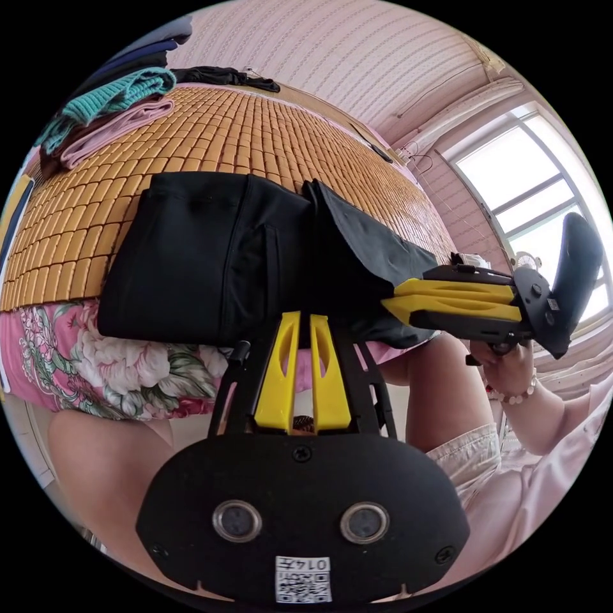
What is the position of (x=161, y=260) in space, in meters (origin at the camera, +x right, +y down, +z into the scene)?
(-0.128, -0.045, 0.121)

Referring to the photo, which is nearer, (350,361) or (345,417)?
(345,417)

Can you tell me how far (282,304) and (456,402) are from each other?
0.418 m

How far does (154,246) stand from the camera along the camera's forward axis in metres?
0.117

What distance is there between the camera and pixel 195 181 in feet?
0.476

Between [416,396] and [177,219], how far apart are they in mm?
577

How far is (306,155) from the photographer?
35.5 centimetres

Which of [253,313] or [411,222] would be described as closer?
[253,313]

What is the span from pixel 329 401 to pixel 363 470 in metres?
0.032

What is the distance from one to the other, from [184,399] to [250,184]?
0.244 metres

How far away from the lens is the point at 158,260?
11.9 cm

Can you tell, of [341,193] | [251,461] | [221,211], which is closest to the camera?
[251,461]

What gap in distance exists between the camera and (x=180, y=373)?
13.6cm

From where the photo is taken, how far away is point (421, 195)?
990mm

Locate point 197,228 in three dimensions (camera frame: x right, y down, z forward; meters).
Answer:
(-0.111, -0.084, 0.148)

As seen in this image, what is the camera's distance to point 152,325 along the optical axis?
11.3 centimetres

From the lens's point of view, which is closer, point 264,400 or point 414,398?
point 264,400

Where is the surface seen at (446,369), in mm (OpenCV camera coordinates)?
(342, 140, 353)

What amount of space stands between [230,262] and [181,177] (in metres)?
0.124

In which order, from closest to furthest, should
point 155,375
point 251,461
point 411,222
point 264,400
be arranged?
point 251,461
point 264,400
point 155,375
point 411,222

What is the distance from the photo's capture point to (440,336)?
1.470 feet

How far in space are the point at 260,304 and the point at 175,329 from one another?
3.10 inches

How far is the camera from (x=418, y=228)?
585 mm
